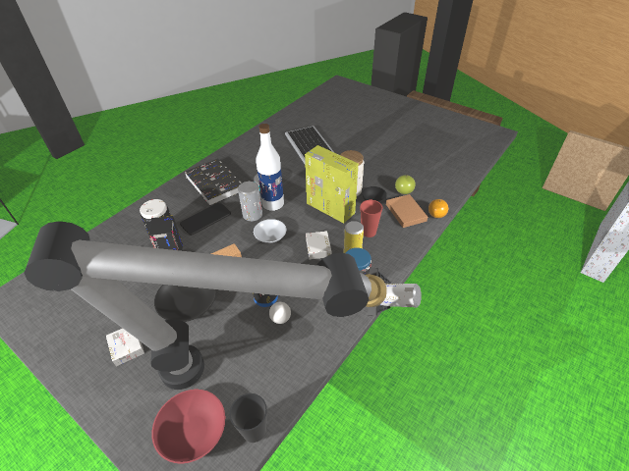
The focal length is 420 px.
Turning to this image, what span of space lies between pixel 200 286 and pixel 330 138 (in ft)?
3.788

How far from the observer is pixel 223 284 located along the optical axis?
709 mm

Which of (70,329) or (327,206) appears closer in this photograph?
(70,329)

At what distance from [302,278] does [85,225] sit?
1967 mm

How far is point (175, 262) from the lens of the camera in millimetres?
695

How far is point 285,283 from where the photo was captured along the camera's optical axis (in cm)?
71.9

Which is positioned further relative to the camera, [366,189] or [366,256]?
[366,189]

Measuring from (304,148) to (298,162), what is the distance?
73mm

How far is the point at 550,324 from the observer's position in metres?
1.785

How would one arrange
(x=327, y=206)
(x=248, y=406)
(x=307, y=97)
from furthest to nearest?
1. (x=307, y=97)
2. (x=327, y=206)
3. (x=248, y=406)

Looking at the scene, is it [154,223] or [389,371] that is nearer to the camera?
[154,223]

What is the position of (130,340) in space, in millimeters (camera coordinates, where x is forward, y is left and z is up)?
(1053, 462, -263)

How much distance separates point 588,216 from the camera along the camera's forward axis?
224.6 centimetres

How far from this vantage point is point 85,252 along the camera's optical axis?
0.676 m

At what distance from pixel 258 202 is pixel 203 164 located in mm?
363

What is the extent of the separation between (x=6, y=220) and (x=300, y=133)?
5.780 feet

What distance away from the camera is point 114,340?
105.4cm

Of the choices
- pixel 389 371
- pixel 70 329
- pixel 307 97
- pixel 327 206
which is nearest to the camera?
pixel 70 329

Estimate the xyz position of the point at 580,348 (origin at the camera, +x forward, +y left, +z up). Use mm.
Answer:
(1702, -1078, -460)

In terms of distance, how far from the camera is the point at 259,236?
4.356 feet

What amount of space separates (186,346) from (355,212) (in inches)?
28.33

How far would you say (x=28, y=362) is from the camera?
104.4 cm

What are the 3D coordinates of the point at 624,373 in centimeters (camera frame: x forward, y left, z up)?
(162.6, -120.2, -53.5)
